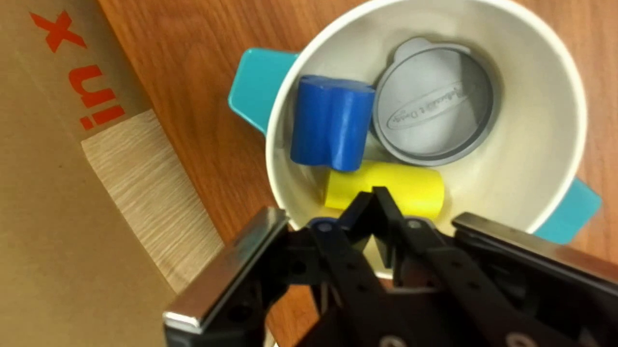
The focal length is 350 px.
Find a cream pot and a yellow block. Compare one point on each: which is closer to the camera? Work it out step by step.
Cream pot: at (573, 111), depth ≈ 13.6 cm
Yellow block: at (413, 189), depth ≈ 18.8 cm
Depths: 13.6 < 18.8
Closer: cream pot
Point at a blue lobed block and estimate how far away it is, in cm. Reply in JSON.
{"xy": [332, 123], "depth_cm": 16.0}
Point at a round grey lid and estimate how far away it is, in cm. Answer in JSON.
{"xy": [434, 106], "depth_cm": 19.4}
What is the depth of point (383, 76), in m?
0.186
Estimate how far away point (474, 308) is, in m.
0.079
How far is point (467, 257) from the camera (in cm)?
10.1
